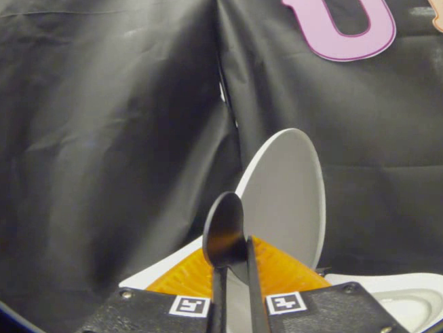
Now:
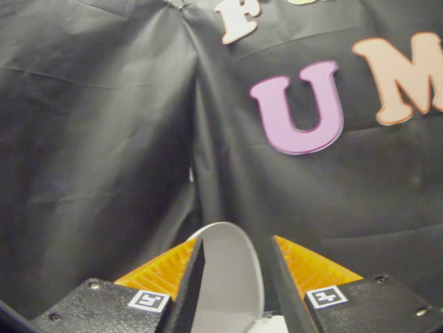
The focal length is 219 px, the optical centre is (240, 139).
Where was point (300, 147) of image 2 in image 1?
[349, 53]
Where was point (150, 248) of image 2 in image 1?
[178, 187]
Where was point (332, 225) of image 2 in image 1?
[395, 148]
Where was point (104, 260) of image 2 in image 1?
[119, 210]
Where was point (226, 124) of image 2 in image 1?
[258, 35]
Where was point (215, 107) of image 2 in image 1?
[243, 20]
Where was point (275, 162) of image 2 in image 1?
[320, 71]
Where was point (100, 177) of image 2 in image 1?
[107, 100]
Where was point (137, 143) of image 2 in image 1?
[153, 58]
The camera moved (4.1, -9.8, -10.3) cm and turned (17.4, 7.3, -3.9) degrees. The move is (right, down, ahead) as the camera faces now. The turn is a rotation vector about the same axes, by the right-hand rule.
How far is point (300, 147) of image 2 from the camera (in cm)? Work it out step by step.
In image 1: (349, 53)
Lens distortion: too large to triangulate
Estimated depth ~ 62.5 cm
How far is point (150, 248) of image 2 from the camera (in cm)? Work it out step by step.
In image 1: (178, 187)
Lens distortion: too large to triangulate
Estimated depth ~ 45.6 cm
